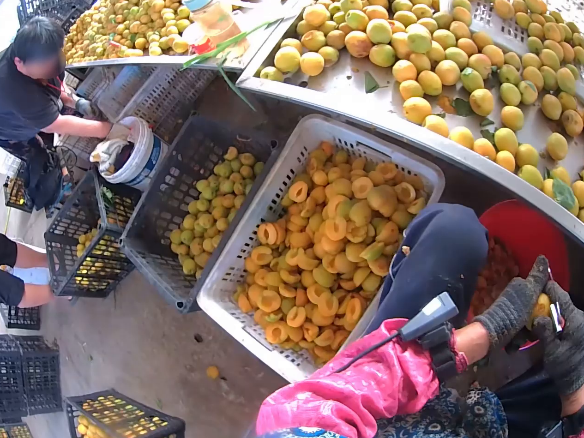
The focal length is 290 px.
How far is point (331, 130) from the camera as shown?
65.2 cm

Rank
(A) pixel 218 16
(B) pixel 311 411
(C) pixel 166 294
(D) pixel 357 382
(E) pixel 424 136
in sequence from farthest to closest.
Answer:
1. (C) pixel 166 294
2. (A) pixel 218 16
3. (E) pixel 424 136
4. (D) pixel 357 382
5. (B) pixel 311 411

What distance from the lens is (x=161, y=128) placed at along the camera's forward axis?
1.136m

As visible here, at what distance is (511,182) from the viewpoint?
31.5cm

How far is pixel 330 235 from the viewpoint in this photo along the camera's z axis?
1.849ft

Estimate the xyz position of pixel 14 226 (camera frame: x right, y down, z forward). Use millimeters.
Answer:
(-3045, 50, 2016)

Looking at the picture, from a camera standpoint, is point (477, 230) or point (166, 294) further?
point (166, 294)

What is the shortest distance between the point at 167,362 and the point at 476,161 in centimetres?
110.2

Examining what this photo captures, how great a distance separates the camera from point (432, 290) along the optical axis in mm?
294

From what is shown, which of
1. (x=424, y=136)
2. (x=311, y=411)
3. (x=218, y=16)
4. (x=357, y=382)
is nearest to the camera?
(x=311, y=411)

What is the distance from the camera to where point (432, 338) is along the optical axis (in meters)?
0.252

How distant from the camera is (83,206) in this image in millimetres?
1133

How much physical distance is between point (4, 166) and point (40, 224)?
0.616 m

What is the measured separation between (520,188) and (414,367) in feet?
0.950

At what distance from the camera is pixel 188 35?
1.734 ft

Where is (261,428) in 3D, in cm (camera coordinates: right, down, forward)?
(-2.5, 22.0, 24.0)

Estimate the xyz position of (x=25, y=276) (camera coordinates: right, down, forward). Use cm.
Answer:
(-165.1, 35.0, 116.7)

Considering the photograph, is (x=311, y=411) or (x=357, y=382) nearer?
(x=311, y=411)

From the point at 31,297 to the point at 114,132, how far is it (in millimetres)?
910

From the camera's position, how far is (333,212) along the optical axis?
1.993 feet

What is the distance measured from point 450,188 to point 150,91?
117.5 centimetres

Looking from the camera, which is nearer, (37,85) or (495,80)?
(495,80)

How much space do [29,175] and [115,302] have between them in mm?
709
